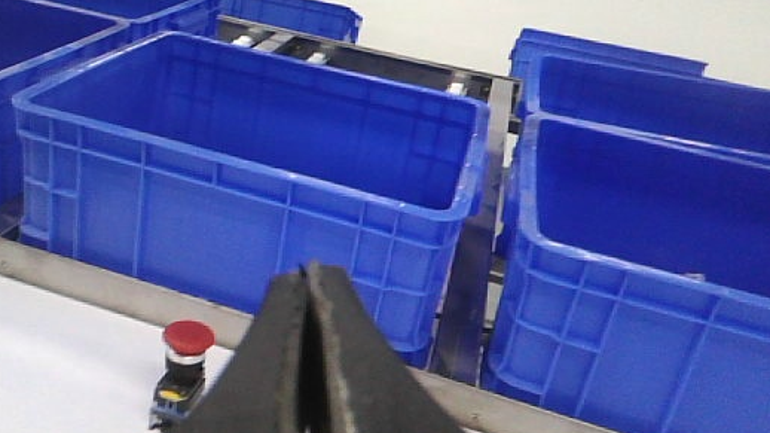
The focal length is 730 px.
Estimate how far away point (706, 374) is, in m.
0.56
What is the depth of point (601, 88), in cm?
109.9
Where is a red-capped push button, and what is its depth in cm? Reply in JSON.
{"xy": [188, 337], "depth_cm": 54.0}
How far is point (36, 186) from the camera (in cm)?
69.9
